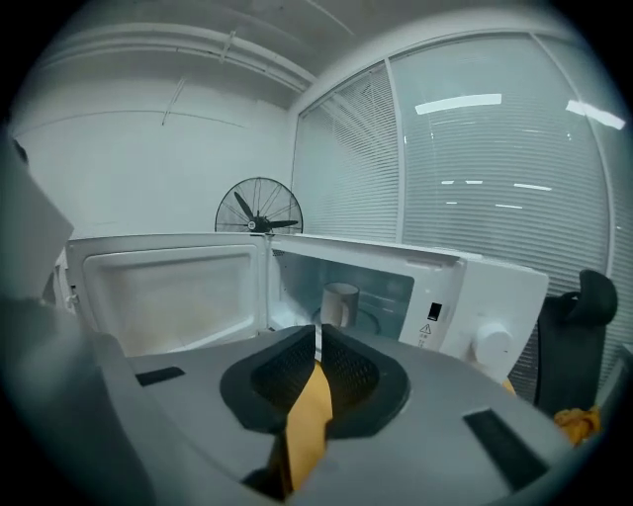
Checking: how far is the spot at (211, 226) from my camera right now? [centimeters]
About 120.8 cm

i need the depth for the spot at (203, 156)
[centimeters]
About 105.2 cm

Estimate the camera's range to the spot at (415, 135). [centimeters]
About 58.0 cm

